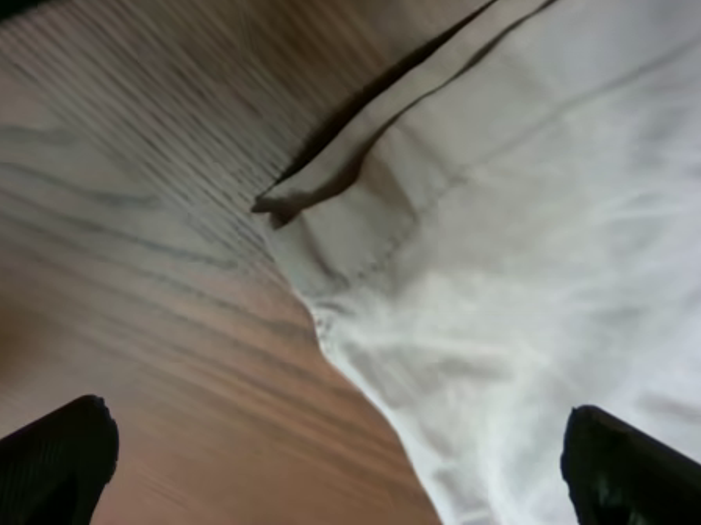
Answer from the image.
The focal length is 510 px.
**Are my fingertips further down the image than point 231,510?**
No.

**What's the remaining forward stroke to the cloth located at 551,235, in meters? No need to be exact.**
The along-axis distance from the fingertips to the cloth located at 551,235 works out to 0.08 meters.

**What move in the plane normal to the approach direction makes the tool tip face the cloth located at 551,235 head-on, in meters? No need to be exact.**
The gripper is lined up with the cloth located at 551,235 once it moves 0.07 meters right and 0.00 meters up.

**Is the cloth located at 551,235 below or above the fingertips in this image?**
The cloth located at 551,235 appears above the fingertips in the image.

